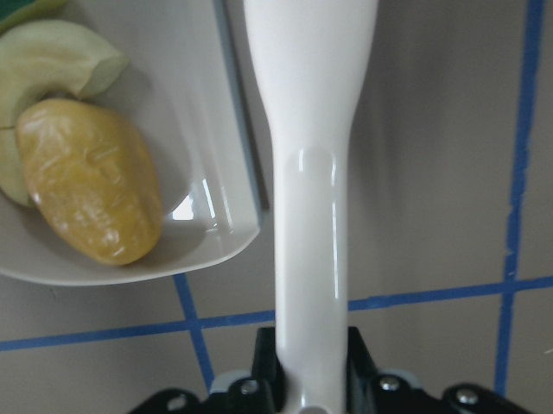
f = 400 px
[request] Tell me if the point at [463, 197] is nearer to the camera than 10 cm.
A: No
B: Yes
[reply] A
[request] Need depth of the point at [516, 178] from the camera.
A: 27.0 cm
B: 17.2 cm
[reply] A
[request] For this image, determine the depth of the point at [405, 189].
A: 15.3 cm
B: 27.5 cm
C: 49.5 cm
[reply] B
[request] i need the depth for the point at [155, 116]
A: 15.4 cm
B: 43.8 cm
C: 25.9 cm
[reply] C
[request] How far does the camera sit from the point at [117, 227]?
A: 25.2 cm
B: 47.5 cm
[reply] A
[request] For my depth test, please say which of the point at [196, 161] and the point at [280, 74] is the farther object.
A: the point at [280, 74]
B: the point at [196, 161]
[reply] B
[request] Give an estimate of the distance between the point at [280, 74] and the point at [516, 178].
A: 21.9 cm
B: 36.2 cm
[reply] A
